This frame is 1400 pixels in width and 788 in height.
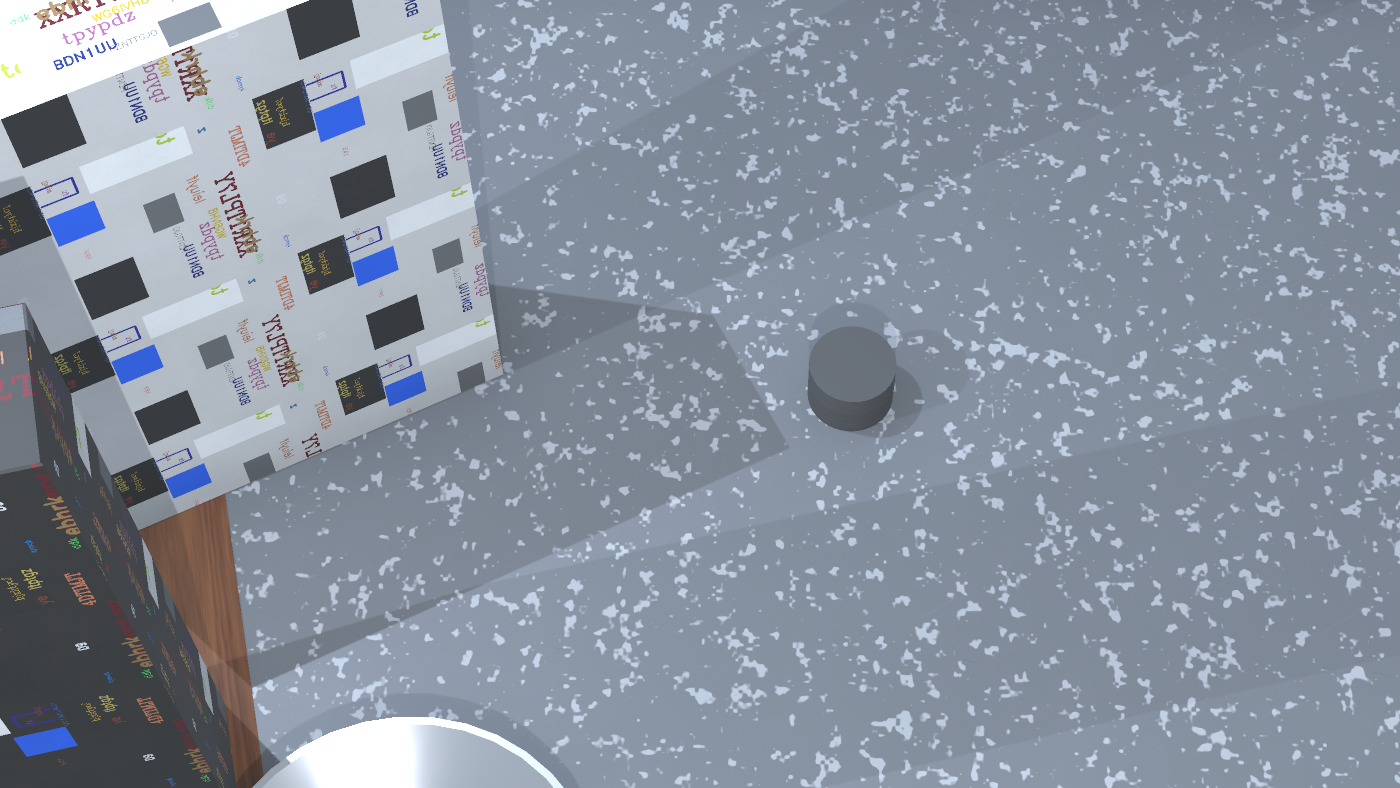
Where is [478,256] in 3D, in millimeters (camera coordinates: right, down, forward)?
(-88, -55, 956)

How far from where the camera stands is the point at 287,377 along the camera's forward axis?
964 millimetres

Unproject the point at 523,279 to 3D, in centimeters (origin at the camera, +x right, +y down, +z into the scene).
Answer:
(-7.8, -5.1, 106.6)

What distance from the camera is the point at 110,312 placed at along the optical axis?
0.874m

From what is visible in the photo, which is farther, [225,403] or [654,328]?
[654,328]

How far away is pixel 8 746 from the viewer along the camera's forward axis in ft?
2.708

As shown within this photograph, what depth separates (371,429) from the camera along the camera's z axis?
1.028 metres

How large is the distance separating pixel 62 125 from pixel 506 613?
30.2 cm

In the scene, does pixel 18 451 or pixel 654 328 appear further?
pixel 654 328

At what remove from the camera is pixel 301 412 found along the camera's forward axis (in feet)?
3.249

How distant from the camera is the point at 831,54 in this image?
112.4cm

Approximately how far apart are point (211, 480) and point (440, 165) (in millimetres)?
194

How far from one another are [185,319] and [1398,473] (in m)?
0.504

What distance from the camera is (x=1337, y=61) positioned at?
3.670 feet

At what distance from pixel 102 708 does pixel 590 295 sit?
0.326 metres

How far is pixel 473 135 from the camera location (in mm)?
1104

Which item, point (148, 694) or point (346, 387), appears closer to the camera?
point (148, 694)
